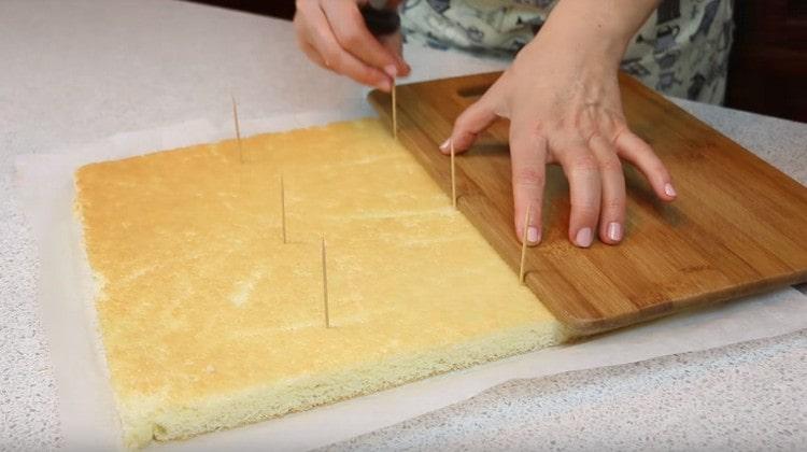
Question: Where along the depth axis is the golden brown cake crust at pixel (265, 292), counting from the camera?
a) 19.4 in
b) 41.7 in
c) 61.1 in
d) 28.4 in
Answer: d

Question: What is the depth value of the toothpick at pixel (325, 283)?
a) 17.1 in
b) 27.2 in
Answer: b

